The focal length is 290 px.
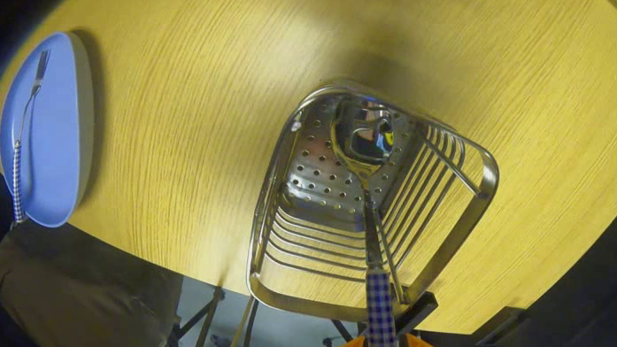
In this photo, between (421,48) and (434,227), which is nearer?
(421,48)

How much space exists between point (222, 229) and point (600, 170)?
359 mm

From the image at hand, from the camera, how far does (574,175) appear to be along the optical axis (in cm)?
18.3

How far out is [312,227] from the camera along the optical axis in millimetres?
227

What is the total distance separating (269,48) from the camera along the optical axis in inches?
6.77

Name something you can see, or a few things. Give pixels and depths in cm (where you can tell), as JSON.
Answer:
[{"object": "spoon", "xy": [383, 321], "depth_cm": 10.6}, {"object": "wire cutlery holder", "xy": [312, 232]}, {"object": "wooden table", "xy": [347, 12], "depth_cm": 15.8}, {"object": "blue plate", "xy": [54, 134]}]

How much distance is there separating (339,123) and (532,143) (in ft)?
0.499

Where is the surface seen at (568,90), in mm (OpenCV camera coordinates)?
(193, -92, 154)

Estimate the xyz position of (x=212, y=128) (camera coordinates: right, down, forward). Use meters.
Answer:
(-0.069, -0.038, 0.197)

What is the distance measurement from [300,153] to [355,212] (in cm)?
6.8

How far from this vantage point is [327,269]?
0.249 m

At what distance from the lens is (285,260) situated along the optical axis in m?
0.247

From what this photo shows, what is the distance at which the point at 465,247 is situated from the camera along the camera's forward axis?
226 millimetres

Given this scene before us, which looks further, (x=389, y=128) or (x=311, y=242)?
(x=311, y=242)

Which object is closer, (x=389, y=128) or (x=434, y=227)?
(x=389, y=128)

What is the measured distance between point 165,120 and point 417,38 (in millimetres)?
182

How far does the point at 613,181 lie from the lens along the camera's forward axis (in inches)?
6.94

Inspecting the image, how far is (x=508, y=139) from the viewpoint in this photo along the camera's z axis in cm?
18.0
